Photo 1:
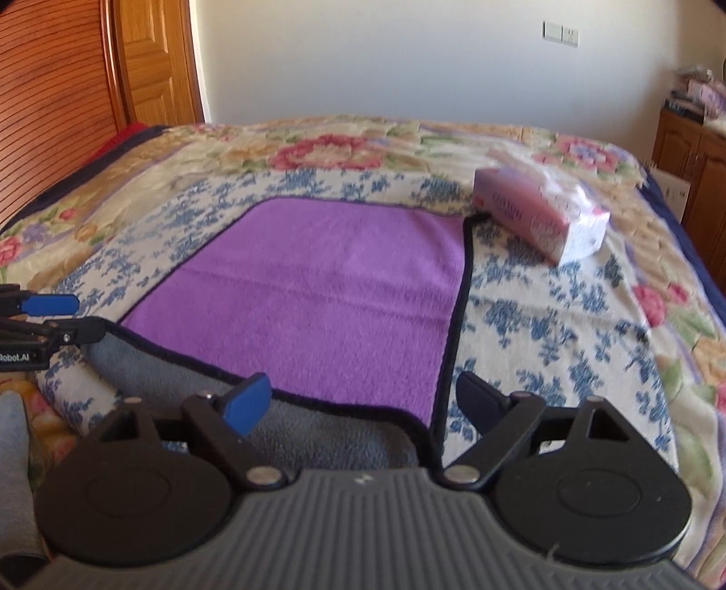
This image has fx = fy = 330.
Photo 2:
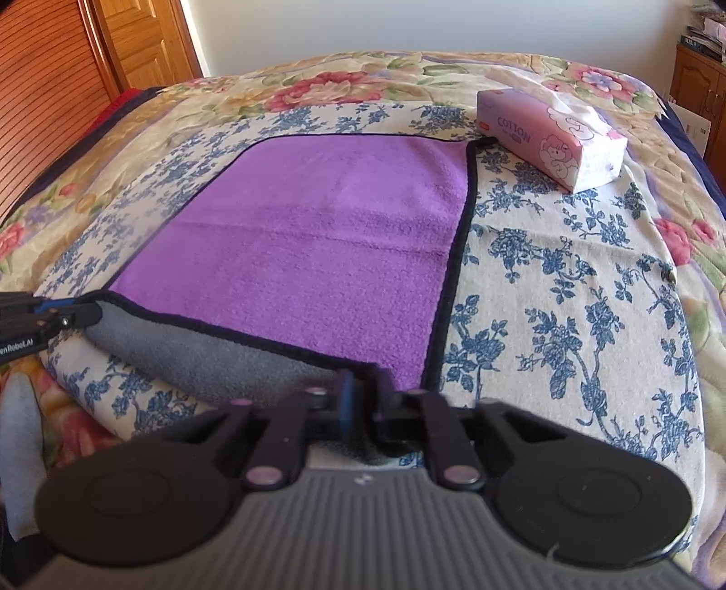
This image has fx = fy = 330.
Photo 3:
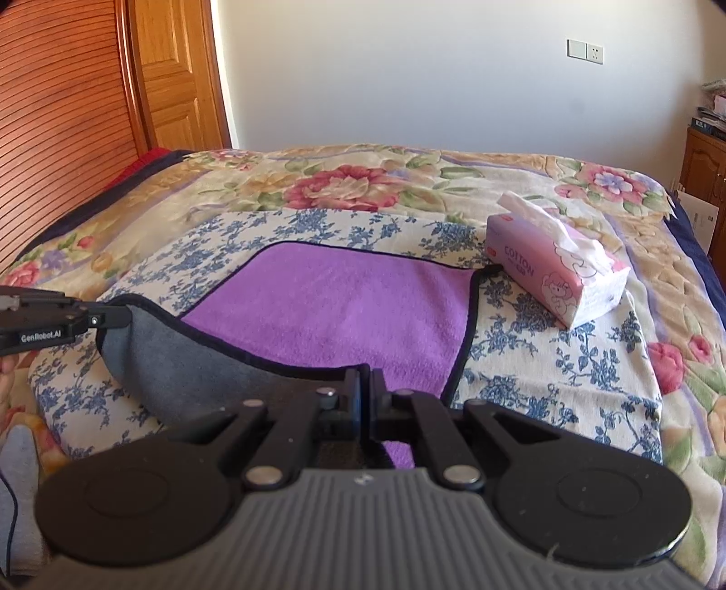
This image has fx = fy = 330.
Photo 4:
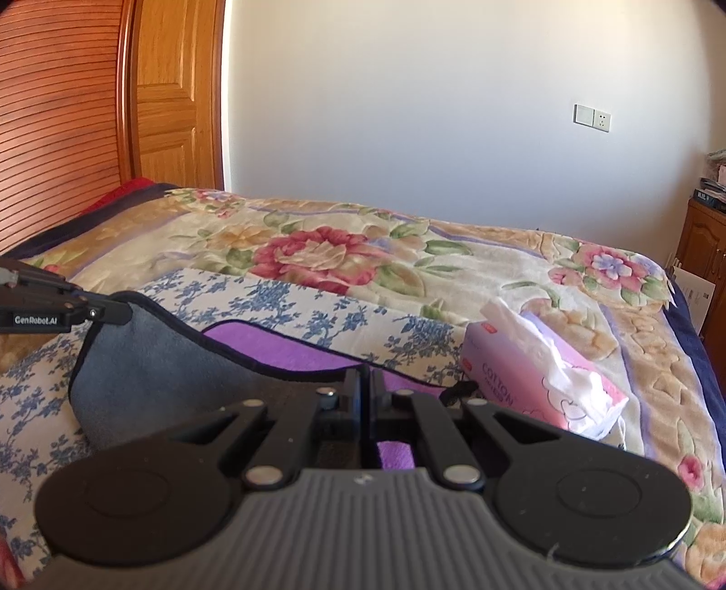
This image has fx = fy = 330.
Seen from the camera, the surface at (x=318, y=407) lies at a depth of 0.088 metres.
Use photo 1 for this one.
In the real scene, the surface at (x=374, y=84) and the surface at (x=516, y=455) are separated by 1.731 metres, point to point.
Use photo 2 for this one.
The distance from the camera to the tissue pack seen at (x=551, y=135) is 0.253 metres.
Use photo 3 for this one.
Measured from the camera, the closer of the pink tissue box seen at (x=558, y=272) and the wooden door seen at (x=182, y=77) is the pink tissue box.
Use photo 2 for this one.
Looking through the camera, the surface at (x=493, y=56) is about 0.619 metres away.
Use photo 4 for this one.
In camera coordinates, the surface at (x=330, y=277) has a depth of 0.570 metres.
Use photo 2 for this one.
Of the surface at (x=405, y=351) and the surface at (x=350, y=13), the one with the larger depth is the surface at (x=350, y=13).
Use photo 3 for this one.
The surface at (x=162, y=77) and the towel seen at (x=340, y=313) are 1.791 metres apart.
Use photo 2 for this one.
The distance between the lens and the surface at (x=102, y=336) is 0.209 metres.
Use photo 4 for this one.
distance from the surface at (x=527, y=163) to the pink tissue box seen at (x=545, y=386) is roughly 1.359 metres
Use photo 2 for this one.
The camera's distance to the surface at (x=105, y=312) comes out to 0.212 metres.
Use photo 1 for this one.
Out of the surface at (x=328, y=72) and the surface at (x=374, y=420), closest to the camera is the surface at (x=374, y=420).
